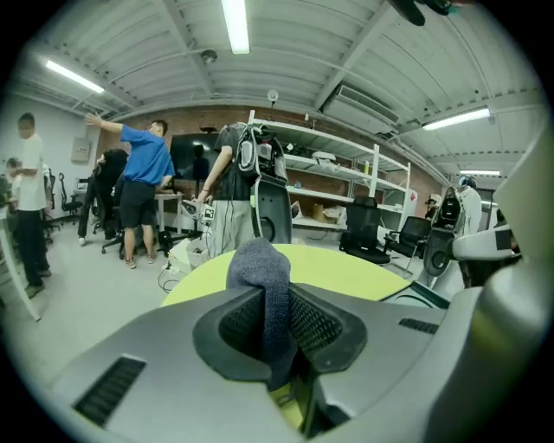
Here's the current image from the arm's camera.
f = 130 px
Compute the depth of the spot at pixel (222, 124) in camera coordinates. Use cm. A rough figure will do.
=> It's 206 centimetres away.
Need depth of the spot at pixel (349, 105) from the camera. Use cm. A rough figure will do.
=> It's about 165 centimetres away.
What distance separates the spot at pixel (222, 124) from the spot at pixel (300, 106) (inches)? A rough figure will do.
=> About 60 inches.
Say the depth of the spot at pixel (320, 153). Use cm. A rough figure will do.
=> Estimated at 179 centimetres.
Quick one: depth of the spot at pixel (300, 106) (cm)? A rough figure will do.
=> Its depth is about 203 centimetres.
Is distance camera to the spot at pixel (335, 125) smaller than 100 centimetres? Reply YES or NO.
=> NO
